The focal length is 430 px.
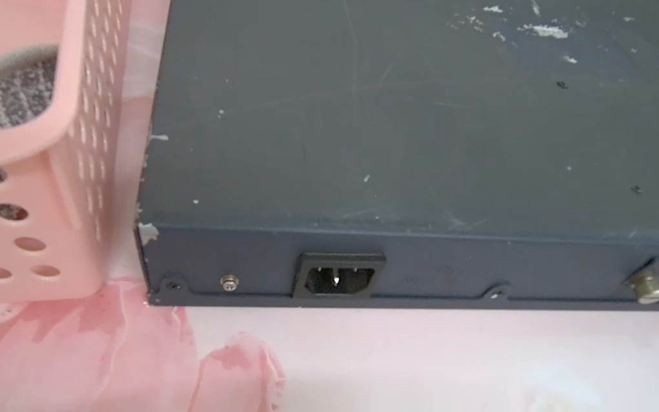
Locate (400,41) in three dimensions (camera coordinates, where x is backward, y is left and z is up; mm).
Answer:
(-238, -35, 77)

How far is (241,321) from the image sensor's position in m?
0.17

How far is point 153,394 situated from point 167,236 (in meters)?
0.05

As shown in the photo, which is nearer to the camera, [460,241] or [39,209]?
[39,209]

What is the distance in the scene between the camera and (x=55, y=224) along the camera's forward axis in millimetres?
123

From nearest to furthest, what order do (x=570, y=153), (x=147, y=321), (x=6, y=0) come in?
(x=147, y=321) < (x=570, y=153) < (x=6, y=0)

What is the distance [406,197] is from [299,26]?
0.360 ft

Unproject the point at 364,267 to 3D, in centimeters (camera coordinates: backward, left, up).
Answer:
(-15.8, -1.2, -2.1)

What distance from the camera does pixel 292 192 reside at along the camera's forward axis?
0.506 feet

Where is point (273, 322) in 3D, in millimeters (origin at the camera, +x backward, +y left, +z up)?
(-170, 23, -44)

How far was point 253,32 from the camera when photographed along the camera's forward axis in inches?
8.43

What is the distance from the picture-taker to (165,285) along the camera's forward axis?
0.15m

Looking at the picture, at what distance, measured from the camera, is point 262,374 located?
0.16 meters

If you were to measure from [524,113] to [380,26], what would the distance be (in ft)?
0.28

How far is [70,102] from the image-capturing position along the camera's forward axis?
0.10 metres

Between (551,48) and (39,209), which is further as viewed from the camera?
(551,48)

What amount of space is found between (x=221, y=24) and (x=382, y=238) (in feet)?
0.42

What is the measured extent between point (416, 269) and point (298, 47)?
113 millimetres

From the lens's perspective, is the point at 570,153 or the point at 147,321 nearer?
the point at 147,321

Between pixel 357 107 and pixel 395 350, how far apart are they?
9.7 cm

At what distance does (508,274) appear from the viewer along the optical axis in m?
0.18

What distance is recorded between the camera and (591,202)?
186 millimetres

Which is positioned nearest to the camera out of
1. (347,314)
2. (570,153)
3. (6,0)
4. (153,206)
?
(153,206)
